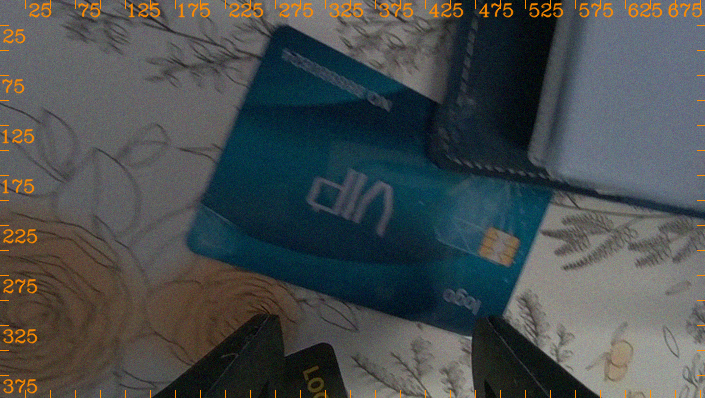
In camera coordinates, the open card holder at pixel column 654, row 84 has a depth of 9.2 centimeters.
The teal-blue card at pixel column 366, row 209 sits 10.1 centimeters from the camera.
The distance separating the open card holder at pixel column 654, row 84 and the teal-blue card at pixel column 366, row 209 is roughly 7.4 centimeters.
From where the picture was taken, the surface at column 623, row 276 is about 12.5 centimeters away.
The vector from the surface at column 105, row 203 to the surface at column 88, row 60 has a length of 2.9 centimeters.
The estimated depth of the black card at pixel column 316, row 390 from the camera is 10.4 centimeters.
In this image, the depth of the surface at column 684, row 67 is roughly 9.5 centimeters.
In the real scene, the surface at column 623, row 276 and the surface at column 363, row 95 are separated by 10.0 centimeters, point to point.
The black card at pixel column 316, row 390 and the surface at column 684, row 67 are 12.0 centimeters apart.
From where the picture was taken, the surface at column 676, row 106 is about 9.7 centimeters away.
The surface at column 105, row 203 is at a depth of 8.7 centimeters.
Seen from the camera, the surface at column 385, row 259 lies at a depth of 10.4 centimeters.
